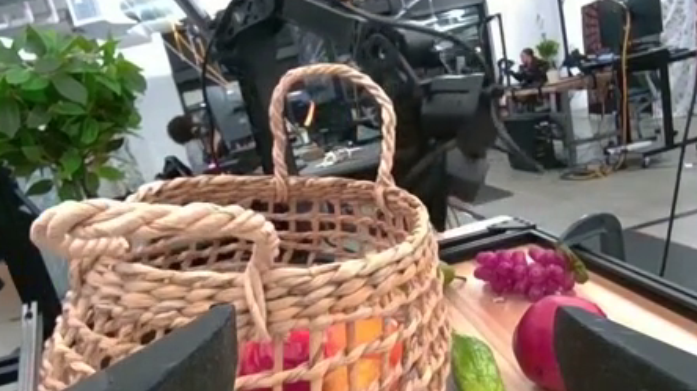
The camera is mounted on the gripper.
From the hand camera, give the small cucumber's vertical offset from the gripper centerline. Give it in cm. down by 19.5 cm
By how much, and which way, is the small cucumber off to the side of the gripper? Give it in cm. right by 8.7 cm
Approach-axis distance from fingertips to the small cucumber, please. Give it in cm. about 24.0 cm
